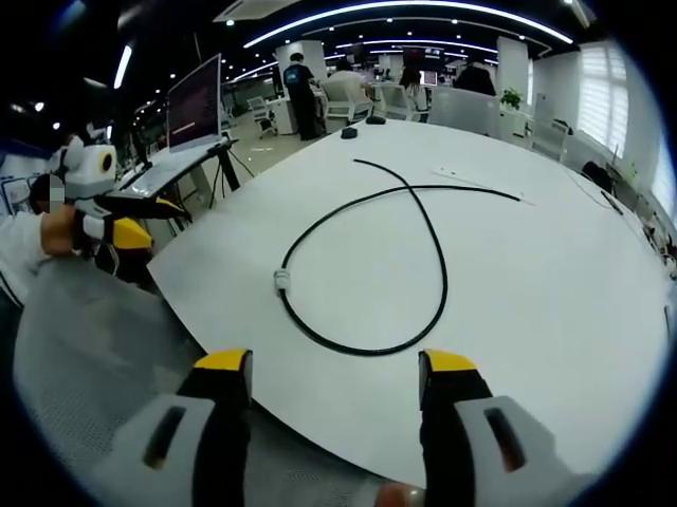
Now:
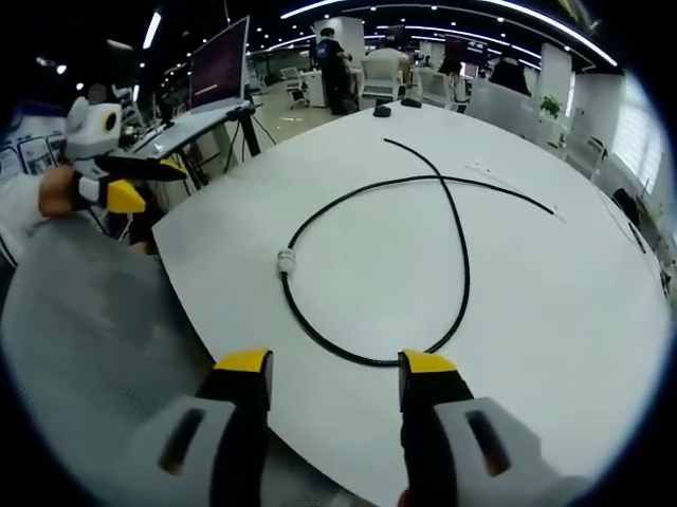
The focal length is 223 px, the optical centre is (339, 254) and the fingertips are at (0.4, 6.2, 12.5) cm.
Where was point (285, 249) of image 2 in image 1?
[279, 269]
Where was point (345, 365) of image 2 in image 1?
[349, 360]
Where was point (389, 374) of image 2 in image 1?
[388, 361]
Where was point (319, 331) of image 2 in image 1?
[322, 334]
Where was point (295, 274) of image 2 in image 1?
[292, 290]
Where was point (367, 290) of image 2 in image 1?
[358, 294]
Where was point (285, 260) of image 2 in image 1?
[280, 278]
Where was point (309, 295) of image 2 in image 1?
[308, 305]
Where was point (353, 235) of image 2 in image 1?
[338, 249]
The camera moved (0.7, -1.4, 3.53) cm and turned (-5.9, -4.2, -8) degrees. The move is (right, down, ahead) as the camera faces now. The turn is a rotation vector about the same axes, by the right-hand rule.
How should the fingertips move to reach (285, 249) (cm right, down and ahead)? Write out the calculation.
Match in image 1: (279, 269)
Lens distortion: small
With the camera's turn undone = (279, 269) rotated by (5.9, 4.2, 8) degrees = (296, 239)
Disparity in x = 296 - 285 = 11 px
Pixels from centre = 296 - 339 = -43 px
Depth = (focal length * move right - pixels from centre * move ahead) / disparity = (223 * 0.7 - (-43) * 3.53) / 11 = (156.1 - (-151.79)) / 11 = 307.89 / 11 = 28.0 cm
Right of the camera = (x - centre x) * depth / focal length = (285 - 339) * 28.0 / 223 = -6.8 cm
Down from the camera = (y - centre y) * depth / focal length = (249 - 254) * 28.0 / 223 = -0.6 cm
Offset = (right, down, depth) - fingertips = (-6.8, -0.6, 28.0) - (0.4, 6.2, 12.5) = (-7.2, -6.8, 15.5) cm
Is that point where the fingertips would close? no
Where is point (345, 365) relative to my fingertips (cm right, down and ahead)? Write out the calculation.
Match in image 1: (349, 360)
Lens distortion: small
With the camera's turn undone = (349, 360) rotated by (5.9, 4.2, 8) degrees = (352, 335)
Disparity in y = 335 - 365 = -30 px
Pixels from centre = 335 - 254 = 81 px
Depth = (focal length * move down - pixels from centre * move ahead) / disparity = (223 * (-1.4) - 81 * 3.53) / (-30) = (-312.2 - 285.93) / (-30) = -598.13 / (-30) = 19.9 cm
Right of the camera: about 0.6 cm
Down from the camera: about 10.9 cm
Offset = (right, down, depth) - fingertips = (0.6, 10.9, 19.9) - (0.4, 6.2, 12.5) = (0.2, 4.7, 7.4) cm
Is that point where the fingertips would close? no
